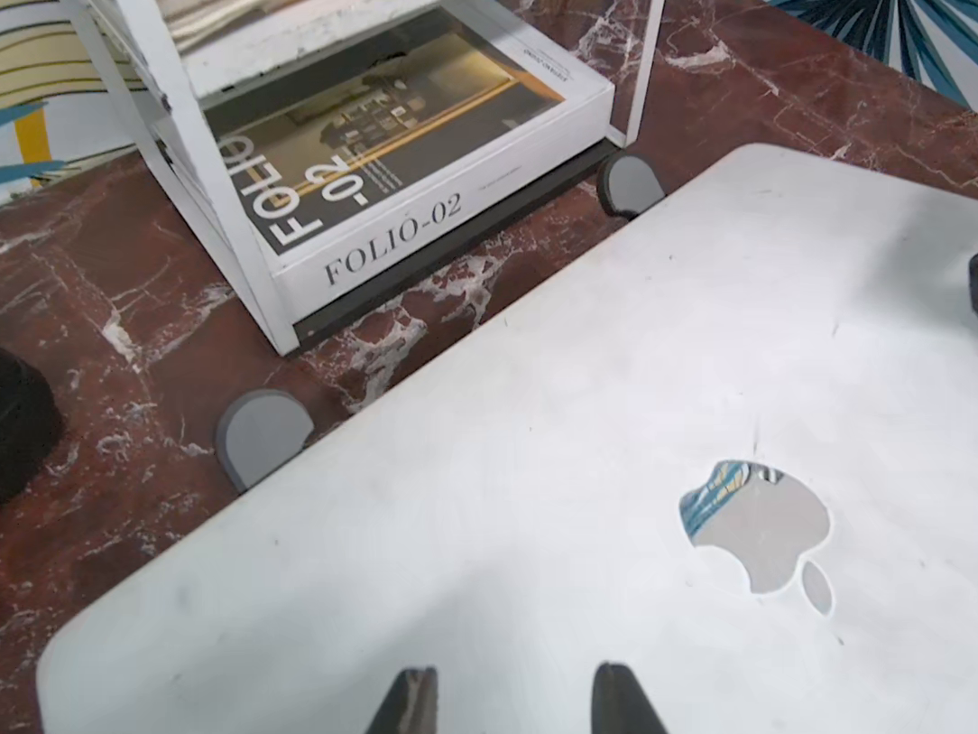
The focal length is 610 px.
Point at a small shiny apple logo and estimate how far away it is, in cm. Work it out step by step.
Location: (755, 515)
Edge pixels: (745, 569), (809, 488)
Size in the image = √((809 - 745)² + (569 - 488)²) = 103 px
True size ≈ 2.8 cm
Depth = focal length × true size / size in the image = 610 × 2.8 / 103 = 16.6 cm
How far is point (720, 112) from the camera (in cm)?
51.2
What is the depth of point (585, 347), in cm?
20.3
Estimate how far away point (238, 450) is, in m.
0.187
